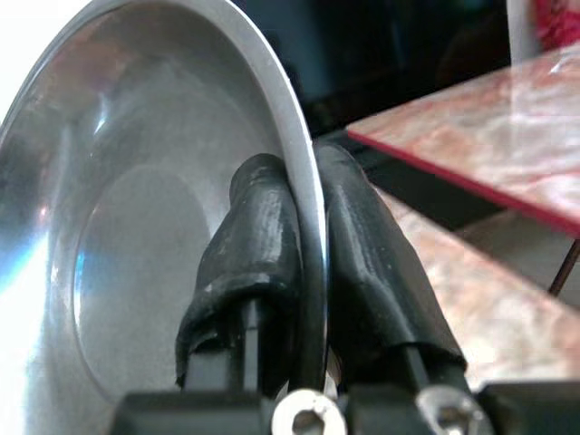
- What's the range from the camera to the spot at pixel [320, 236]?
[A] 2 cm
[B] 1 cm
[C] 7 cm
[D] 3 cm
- C
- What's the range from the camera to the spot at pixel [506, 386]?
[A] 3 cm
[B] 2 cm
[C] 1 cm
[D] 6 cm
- D
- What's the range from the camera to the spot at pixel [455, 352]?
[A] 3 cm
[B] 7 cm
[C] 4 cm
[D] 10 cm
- B
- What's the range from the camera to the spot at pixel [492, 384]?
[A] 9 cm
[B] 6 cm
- B
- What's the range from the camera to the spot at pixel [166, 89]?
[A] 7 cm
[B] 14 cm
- B
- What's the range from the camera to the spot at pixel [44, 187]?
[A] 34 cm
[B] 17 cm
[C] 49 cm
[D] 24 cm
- B
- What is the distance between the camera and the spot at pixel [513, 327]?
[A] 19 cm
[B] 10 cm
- A
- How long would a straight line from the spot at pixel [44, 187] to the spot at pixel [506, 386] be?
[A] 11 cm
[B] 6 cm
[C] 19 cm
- C
